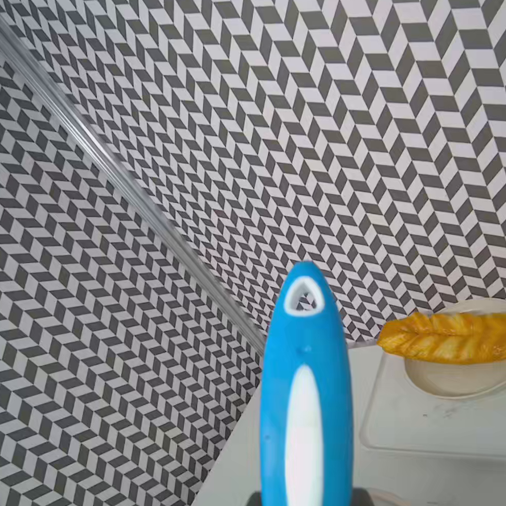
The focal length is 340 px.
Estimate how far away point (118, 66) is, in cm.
56.2
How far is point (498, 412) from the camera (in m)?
0.437
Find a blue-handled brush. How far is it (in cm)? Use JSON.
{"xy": [306, 399], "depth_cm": 7.6}
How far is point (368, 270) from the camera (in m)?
0.628
